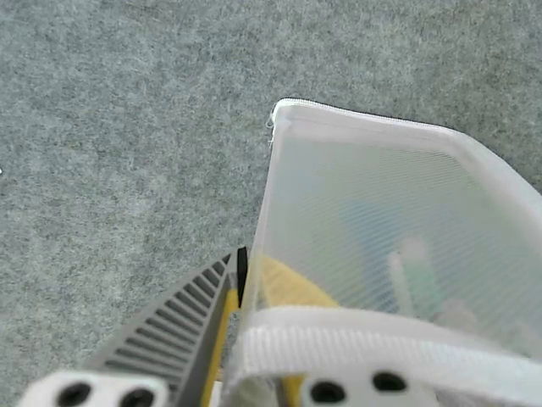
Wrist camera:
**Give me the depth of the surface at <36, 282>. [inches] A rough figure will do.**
10 inches

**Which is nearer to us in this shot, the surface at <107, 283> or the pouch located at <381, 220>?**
the pouch located at <381, 220>

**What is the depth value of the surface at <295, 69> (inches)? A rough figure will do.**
9 inches

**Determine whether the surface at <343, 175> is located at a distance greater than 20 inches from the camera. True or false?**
false

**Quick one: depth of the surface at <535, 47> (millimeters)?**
238 millimeters

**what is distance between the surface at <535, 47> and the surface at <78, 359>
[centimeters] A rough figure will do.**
35 centimeters

